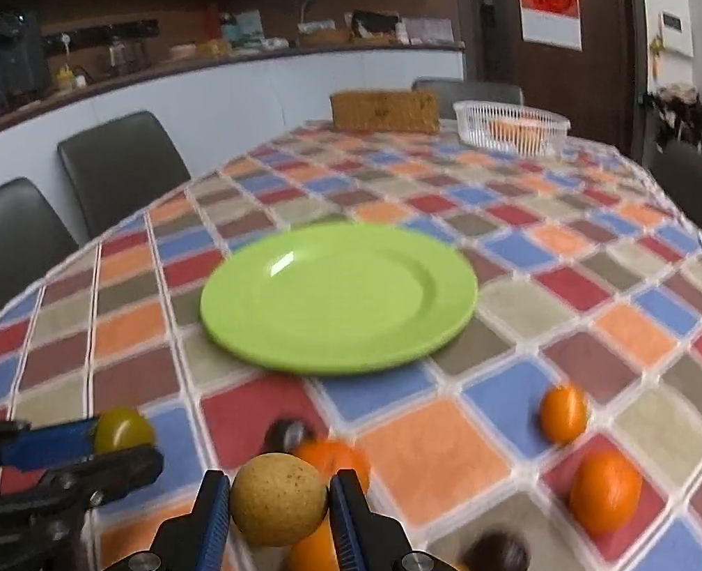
Is the spot at (599, 180) at a shallower depth than the tan ball fruit at (278, 500)?

No

Along the viewing direction, how far away is the spot at (558, 482)? A rough figure will do.

About 196 mm

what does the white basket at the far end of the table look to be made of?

Plastic, by the look of it

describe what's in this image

A gripper holds a round tan item over a table with a multicolored checked cloth, with a green plate, several small orange and dark round items, and chairs and a counter behind.

Could you work out the distance between the spot at (134, 472) and the tan ball fruit at (278, 500)? A rough figure will do.

About 71 mm

